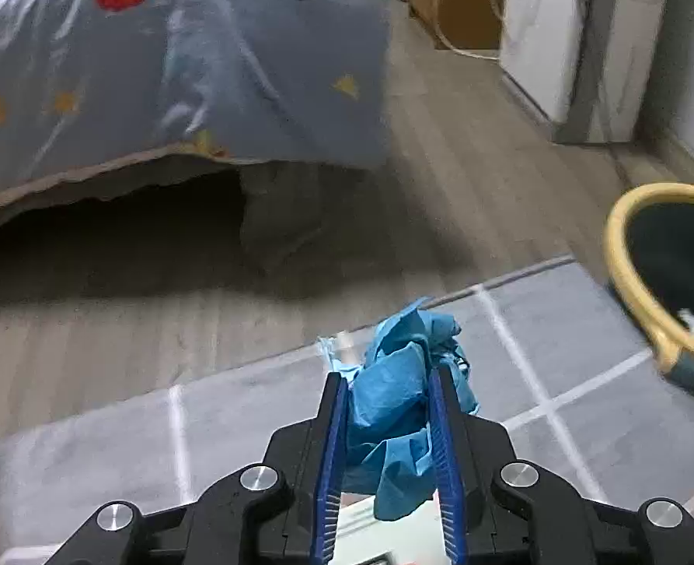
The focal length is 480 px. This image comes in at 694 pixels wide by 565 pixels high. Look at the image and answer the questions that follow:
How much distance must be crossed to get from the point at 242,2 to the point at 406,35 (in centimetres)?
123.2

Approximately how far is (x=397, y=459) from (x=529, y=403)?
0.733 feet

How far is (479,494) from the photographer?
72 millimetres

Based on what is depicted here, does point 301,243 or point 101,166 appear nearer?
point 101,166

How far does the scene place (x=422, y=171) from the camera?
0.912 meters

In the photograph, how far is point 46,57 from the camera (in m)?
0.511

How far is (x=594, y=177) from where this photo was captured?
88.3 cm

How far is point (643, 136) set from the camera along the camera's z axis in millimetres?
979

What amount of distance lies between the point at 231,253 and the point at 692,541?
2.517 feet

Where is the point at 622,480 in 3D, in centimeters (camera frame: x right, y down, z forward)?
(17.5, 13.1, 25.3)

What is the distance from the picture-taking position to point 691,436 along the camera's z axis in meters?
0.261

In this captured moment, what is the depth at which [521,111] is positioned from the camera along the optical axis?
109.7 cm

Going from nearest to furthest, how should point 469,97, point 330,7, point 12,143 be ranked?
point 330,7, point 12,143, point 469,97

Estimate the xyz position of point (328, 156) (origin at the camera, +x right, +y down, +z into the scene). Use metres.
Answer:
(-0.026, -0.167, 0.626)

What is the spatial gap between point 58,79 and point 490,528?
2.303 feet

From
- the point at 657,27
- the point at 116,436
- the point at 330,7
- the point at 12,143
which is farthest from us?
the point at 657,27

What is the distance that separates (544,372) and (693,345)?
0.382 ft

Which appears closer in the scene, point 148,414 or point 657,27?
point 148,414

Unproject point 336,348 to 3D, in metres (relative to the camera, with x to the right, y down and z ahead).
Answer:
(-0.008, 0.048, 0.345)

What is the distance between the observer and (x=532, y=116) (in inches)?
41.35

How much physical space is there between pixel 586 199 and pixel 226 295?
67.8cm

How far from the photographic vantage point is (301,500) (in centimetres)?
7.7

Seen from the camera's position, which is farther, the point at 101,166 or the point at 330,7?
the point at 101,166
